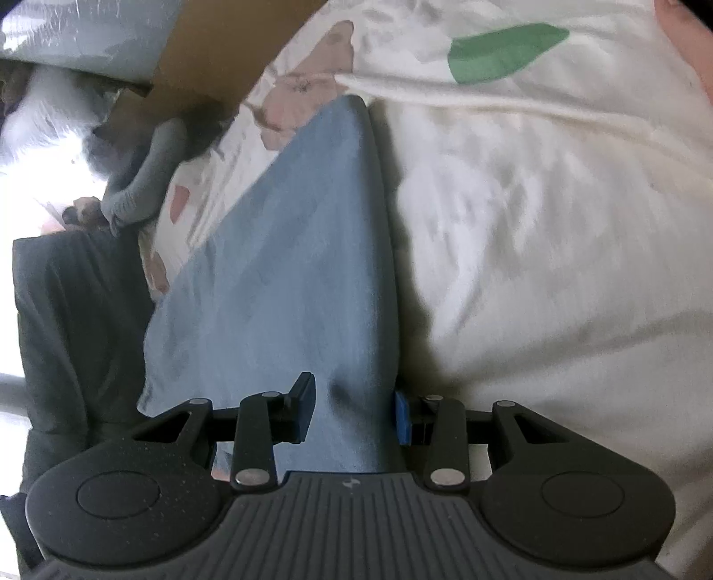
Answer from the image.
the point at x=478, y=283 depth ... 13.0 cm
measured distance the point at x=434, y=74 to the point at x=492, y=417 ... 19.0 cm
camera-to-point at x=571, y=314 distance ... 10.3 cm
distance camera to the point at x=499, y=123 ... 12.5 cm
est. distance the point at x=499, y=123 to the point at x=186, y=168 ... 60.1 cm
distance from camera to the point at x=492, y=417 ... 8.4 cm
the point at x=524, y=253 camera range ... 11.6 cm
